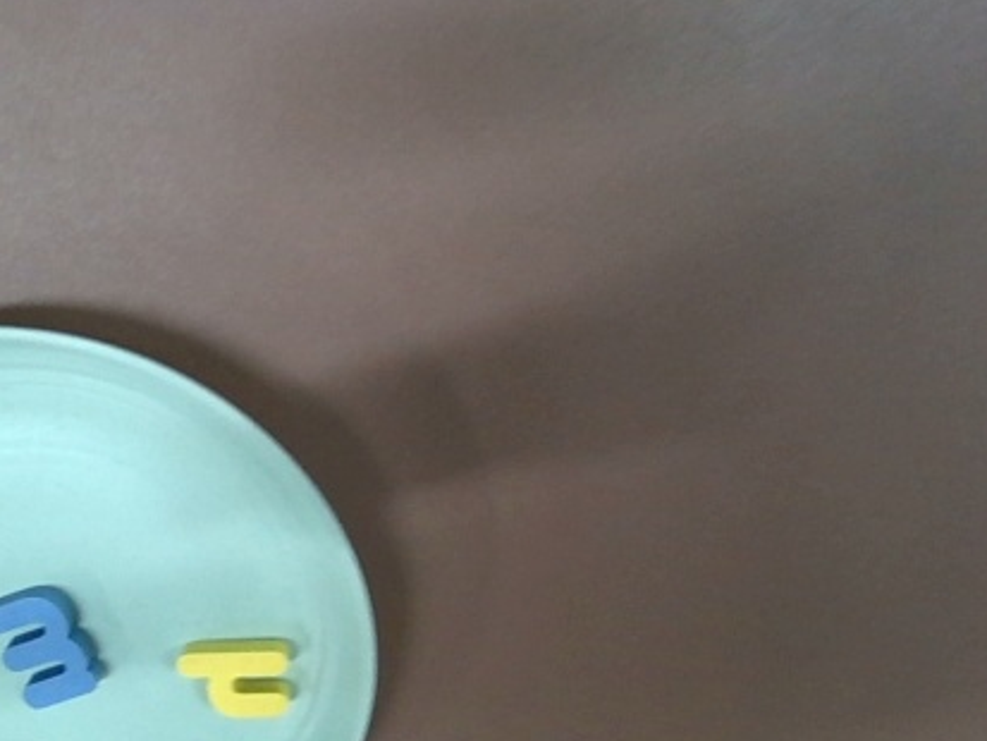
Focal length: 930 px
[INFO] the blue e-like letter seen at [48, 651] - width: 25mm.
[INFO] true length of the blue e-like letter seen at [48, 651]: 37mm.
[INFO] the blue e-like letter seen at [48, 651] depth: 281mm.
